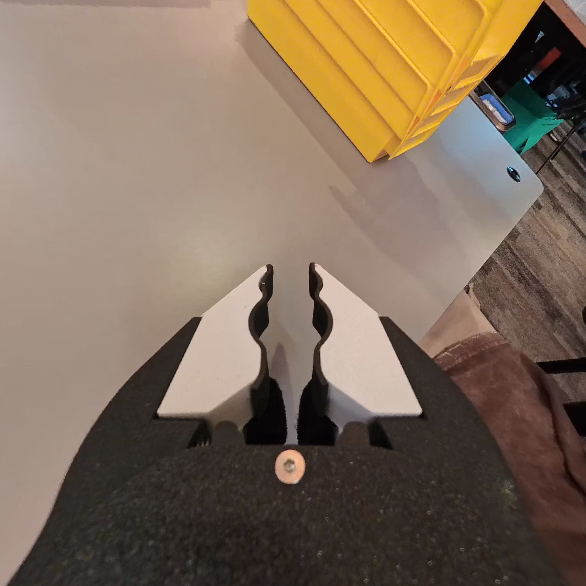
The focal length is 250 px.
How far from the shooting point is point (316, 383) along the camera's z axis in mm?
76

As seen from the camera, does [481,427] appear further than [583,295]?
No

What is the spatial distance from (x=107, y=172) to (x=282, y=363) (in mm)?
214

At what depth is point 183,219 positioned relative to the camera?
21.6cm

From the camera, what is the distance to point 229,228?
0.229 metres

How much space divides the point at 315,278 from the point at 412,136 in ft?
0.880

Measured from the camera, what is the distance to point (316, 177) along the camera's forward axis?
28.7 centimetres

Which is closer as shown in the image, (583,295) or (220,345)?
(220,345)

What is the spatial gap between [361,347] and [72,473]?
0.254ft

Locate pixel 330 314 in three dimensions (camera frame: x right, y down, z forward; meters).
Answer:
(0.015, 0.008, 0.097)

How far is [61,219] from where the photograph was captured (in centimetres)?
18.4

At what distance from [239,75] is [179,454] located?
38.8 cm

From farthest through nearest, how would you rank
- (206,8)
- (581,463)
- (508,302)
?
(508,302) → (206,8) → (581,463)

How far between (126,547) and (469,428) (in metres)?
0.073

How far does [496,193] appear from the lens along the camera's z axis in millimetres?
417

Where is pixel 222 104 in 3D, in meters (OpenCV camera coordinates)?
(-0.078, -0.207, 0.275)

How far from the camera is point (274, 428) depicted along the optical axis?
0.186 metres

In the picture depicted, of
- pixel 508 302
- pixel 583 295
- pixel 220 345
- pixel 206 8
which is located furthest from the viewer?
pixel 583 295

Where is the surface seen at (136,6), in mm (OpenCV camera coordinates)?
(-175, -320, 280)

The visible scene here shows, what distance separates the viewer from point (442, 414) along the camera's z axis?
63 mm

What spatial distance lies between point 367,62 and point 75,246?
324 millimetres

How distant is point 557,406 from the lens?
0.999ft

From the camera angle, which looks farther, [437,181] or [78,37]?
[437,181]
